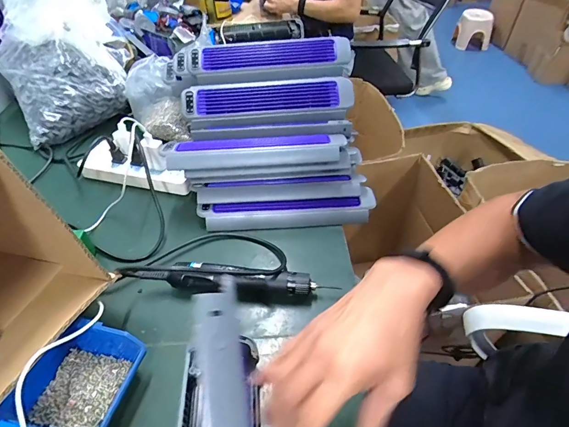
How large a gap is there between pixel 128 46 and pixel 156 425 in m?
1.026

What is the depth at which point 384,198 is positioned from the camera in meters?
1.222

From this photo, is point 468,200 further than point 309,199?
Yes

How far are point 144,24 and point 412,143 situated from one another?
1309mm

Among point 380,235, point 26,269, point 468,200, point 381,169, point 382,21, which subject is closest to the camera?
point 26,269

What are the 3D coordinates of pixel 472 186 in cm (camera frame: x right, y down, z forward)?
(55.5, -7.9, 103.9)

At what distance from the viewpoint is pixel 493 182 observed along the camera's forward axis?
108.8 centimetres

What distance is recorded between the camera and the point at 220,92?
0.630m

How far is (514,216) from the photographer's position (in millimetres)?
396

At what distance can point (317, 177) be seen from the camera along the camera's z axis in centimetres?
59.3

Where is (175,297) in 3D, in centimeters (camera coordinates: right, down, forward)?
(-15.6, 12.1, 50.5)

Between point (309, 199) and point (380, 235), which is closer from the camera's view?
point (309, 199)

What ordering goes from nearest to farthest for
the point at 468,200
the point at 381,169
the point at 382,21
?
the point at 468,200 → the point at 381,169 → the point at 382,21

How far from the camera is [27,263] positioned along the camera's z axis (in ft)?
1.682

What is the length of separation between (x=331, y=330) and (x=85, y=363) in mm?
331

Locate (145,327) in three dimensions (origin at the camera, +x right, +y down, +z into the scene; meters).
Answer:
(-0.187, 0.153, 0.473)

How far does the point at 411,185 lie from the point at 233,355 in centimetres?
108.0

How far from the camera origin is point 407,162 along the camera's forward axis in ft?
3.729

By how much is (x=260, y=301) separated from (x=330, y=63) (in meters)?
0.450

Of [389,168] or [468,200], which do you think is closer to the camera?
[468,200]

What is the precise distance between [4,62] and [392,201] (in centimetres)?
113.0

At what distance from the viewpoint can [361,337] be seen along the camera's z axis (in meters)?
0.268

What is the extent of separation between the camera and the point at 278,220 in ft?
1.979
